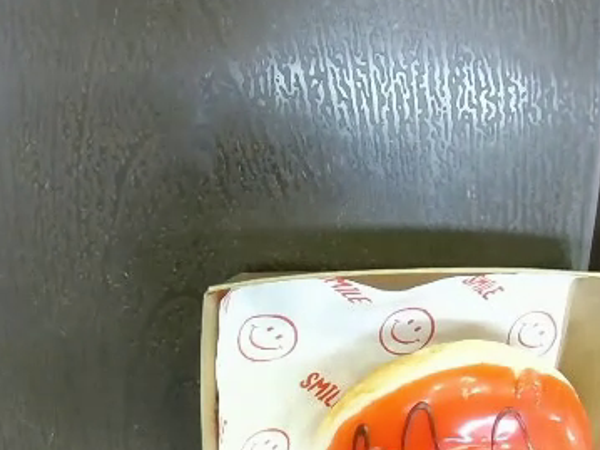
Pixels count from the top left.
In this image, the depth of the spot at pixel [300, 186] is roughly 18 centimetres.
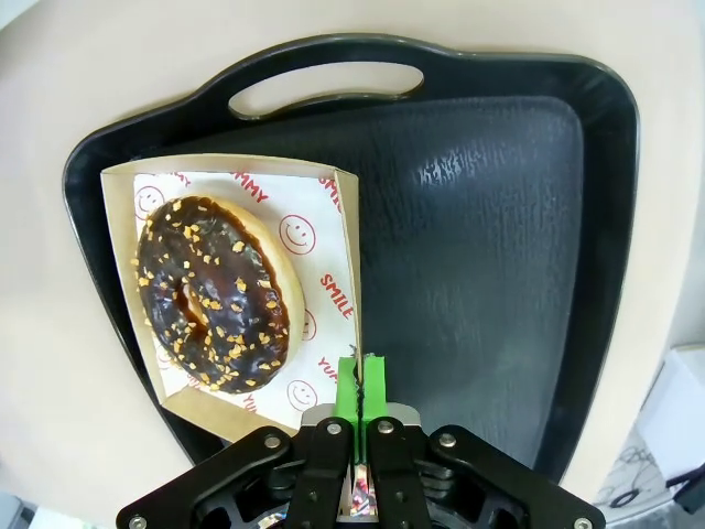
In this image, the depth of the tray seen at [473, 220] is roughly 20 centimetres.
